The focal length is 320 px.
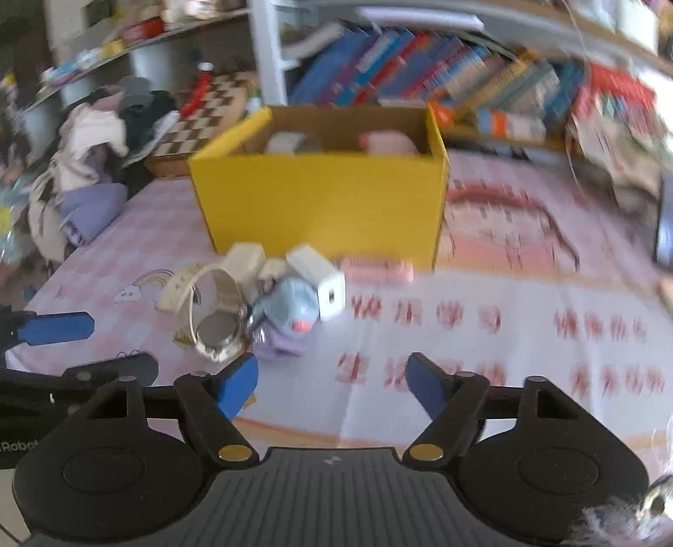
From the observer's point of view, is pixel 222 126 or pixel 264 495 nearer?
pixel 264 495

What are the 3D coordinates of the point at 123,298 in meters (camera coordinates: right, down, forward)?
(-0.241, 0.027, 0.312)

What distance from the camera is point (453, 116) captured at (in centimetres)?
55.8

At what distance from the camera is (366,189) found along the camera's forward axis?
26.7 centimetres

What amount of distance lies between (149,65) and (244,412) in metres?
0.921

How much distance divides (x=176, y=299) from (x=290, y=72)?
61.6 centimetres

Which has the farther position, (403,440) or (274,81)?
(274,81)

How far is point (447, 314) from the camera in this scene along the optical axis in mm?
276

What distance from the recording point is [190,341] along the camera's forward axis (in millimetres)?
211

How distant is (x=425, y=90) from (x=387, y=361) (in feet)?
1.881

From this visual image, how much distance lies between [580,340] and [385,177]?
236 millimetres

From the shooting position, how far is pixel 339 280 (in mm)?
263

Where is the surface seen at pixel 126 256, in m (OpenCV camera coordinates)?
(-0.283, -0.025, 0.373)

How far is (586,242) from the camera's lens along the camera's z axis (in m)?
0.344

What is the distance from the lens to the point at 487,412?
7.3 cm

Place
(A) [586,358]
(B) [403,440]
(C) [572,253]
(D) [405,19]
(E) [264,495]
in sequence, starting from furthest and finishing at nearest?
1. (D) [405,19]
2. (C) [572,253]
3. (A) [586,358]
4. (B) [403,440]
5. (E) [264,495]

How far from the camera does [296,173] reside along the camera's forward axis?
268 mm
